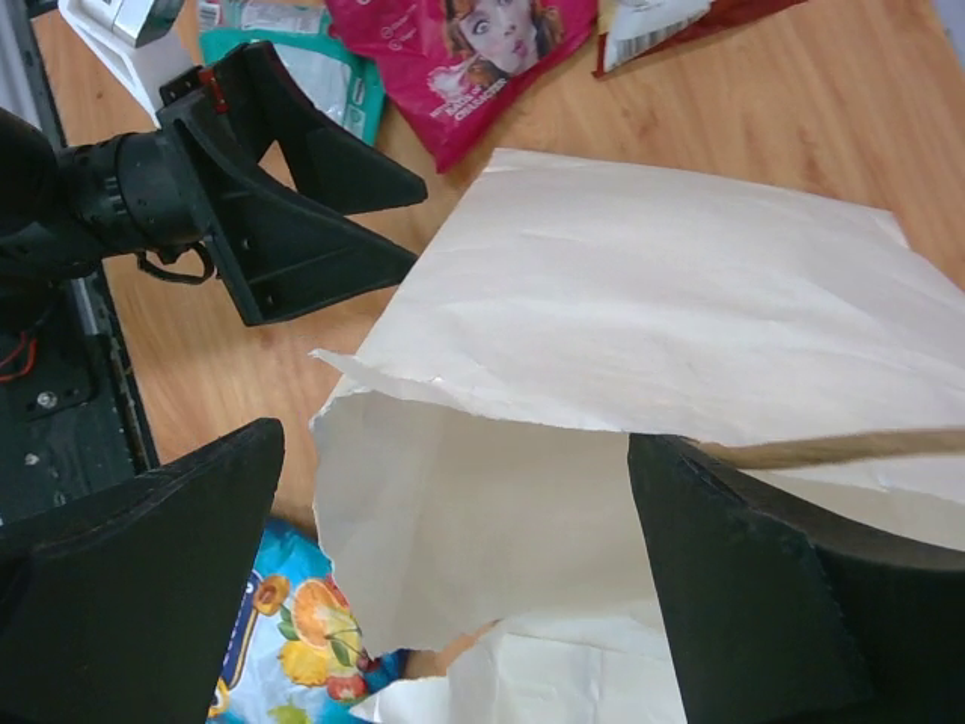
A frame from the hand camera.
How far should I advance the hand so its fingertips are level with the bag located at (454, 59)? 38.2cm
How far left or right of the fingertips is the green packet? Left: 10.1cm
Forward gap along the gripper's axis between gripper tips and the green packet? 37.3cm
